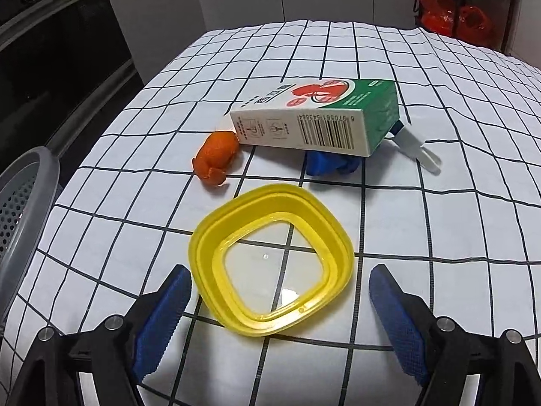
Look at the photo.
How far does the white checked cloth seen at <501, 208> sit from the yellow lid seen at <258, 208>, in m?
Approximately 0.160 metres.

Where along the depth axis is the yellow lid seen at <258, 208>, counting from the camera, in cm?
Approximately 14.5 centimetres.

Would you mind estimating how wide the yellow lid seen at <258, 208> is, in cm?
Approximately 7.5 centimetres.

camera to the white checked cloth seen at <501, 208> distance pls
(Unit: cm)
Approximately 13.1 centimetres.

